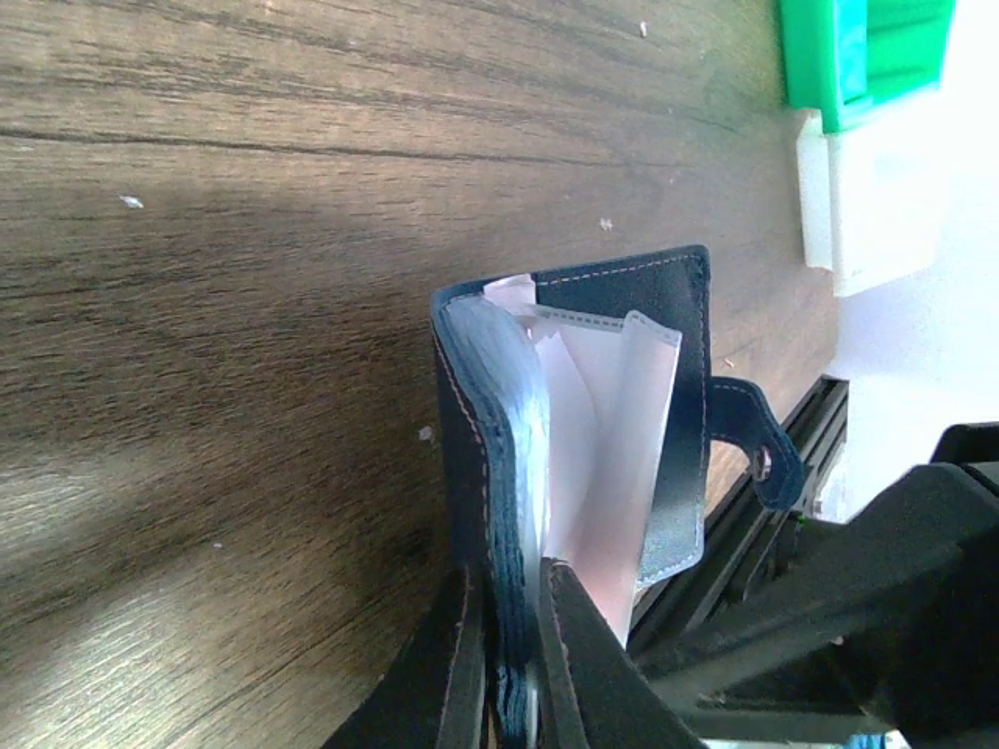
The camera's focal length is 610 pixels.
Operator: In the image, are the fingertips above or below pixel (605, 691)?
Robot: above
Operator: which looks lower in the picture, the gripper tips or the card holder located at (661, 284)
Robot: the gripper tips
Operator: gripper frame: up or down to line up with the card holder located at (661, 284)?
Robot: up
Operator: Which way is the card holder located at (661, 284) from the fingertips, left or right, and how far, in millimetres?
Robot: right: 40 mm
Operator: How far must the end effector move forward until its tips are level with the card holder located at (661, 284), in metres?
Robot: 0.085 m
